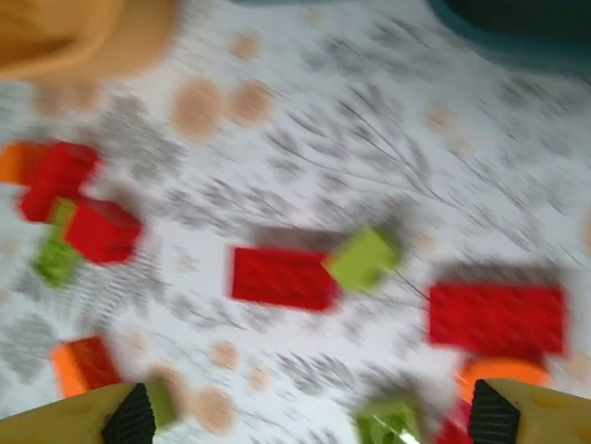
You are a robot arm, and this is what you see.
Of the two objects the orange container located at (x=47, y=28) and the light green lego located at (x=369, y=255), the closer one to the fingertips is the light green lego.
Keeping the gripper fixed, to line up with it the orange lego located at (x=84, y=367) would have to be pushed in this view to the right.
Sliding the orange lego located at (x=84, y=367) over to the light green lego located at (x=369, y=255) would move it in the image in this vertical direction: up.
